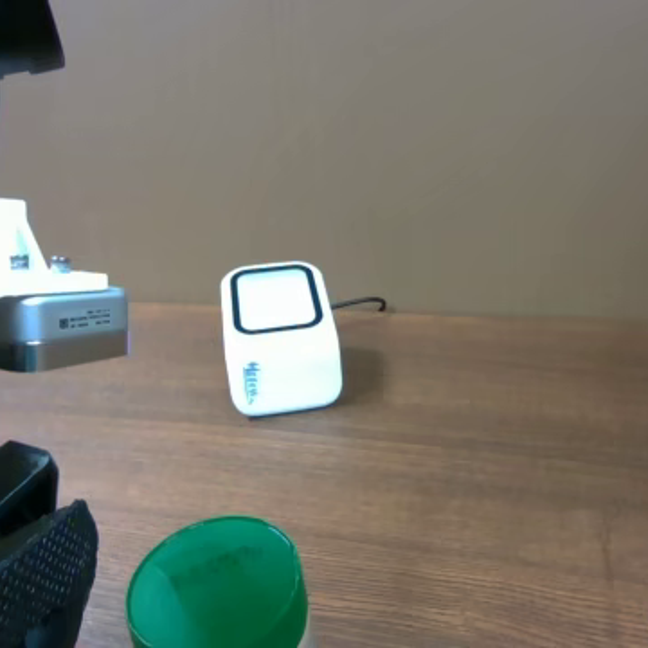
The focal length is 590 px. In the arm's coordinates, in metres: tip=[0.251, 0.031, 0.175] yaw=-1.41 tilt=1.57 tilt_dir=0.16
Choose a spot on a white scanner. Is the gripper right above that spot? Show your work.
White scanner: at (281, 341)
Spot straight below the gripper: below the image
Offset right in the image ≈ -0.081 m
Offset up in the image ≈ 0.345 m
Image right, in the arm's axes = (cos(yaw), sin(yaw)) = (cos(-1.41), sin(-1.41)) = (0.160, -0.987)
Image up, in the arm's axes = (-sin(yaw), cos(yaw)) = (0.987, 0.160)
Move = offset right * image right + offset up * image up = -0.081 * (0.160, -0.987) + 0.345 * (0.987, 0.160) = (0.328, 0.135) m
Goal = tip + move = (0.251, 0.031) + (0.328, 0.135) = (0.579, 0.166) m
Length of the move = sqrt(0.328^2 + 0.135^2) = 0.355 m
Lined up (within 0.02 m)? 0.355 >= 0.02, so no
